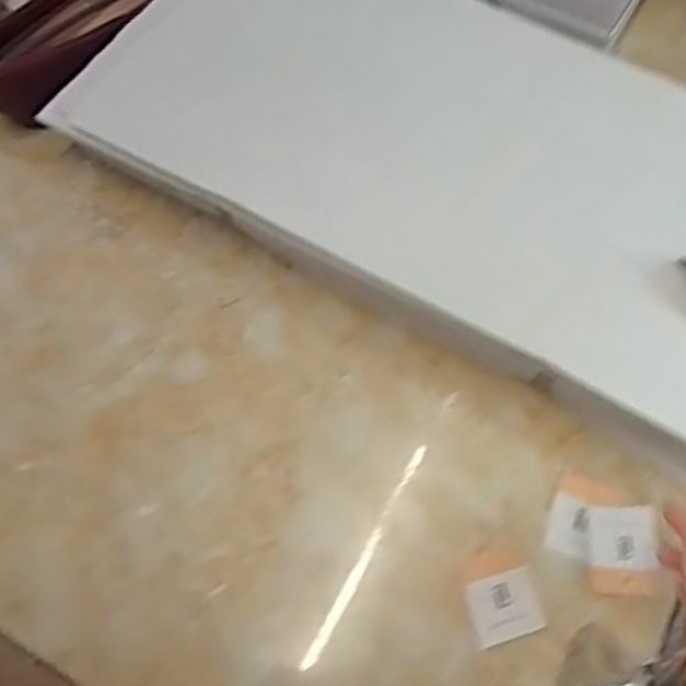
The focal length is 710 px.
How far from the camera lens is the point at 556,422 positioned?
486mm

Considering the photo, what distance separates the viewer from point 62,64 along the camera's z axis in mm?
587

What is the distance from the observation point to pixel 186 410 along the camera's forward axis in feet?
1.697

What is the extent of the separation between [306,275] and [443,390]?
0.440 feet

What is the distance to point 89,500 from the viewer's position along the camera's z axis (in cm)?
50.2

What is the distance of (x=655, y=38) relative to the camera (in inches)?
24.06

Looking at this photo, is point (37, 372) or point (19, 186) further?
point (19, 186)

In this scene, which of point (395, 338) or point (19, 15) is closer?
point (395, 338)

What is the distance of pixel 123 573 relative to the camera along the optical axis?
1.583ft

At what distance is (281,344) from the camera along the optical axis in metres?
0.525

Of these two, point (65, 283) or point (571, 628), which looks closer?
point (571, 628)

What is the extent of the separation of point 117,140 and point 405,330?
0.854 feet

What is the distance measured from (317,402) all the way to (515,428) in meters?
0.138

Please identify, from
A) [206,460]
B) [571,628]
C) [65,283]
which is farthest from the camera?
[65,283]

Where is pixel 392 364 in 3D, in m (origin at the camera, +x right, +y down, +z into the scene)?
(0.037, 0.014, 0.508)

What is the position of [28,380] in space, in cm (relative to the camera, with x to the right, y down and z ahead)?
(-21.3, 2.2, 53.9)

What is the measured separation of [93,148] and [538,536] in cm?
43.2

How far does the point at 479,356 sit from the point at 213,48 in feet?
1.058

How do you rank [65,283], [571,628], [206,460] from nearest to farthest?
[571,628] → [206,460] → [65,283]

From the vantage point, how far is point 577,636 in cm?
43.9

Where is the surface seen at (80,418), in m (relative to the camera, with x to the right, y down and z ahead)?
(-0.173, 0.048, 0.524)

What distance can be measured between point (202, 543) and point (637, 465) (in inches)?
11.29

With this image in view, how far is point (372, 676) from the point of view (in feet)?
1.458
